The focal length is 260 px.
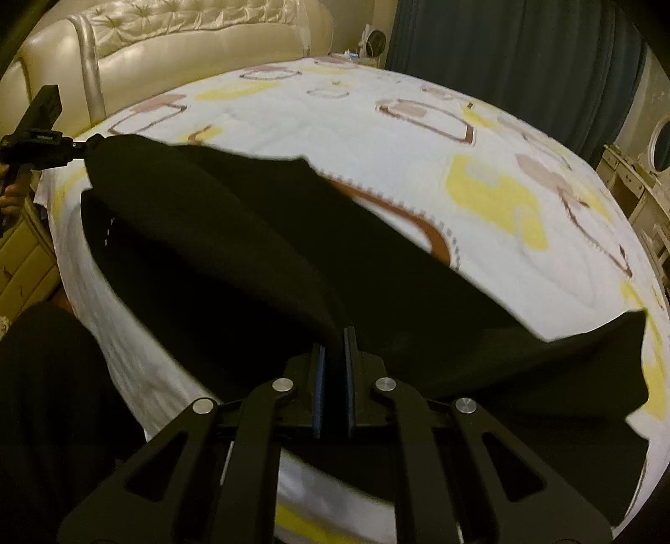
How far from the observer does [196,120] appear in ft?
1.413

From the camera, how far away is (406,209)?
0.265 meters

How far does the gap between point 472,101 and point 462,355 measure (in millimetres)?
1344

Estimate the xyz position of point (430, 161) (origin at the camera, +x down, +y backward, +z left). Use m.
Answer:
(-0.167, -0.355, -0.147)

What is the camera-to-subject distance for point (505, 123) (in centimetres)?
75.6

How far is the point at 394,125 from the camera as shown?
446 millimetres

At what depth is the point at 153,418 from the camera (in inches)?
5.96

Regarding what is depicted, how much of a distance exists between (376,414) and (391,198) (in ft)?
0.806

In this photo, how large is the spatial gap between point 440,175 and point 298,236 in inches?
9.45

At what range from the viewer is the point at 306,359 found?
9.8 centimetres

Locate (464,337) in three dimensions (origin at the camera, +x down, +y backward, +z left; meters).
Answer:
(0.050, -0.170, -0.096)

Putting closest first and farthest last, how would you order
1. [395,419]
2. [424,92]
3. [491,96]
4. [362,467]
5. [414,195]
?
[395,419]
[362,467]
[414,195]
[424,92]
[491,96]

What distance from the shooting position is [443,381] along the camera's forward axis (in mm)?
146

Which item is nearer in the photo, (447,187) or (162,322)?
(162,322)

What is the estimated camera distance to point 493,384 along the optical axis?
0.462 feet

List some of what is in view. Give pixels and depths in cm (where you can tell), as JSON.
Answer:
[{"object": "bed", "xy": [377, 138], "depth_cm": 38.7}, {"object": "cream padded headboard", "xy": [189, 46]}]

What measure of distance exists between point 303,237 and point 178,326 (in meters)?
0.121

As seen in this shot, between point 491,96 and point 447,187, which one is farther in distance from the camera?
point 491,96
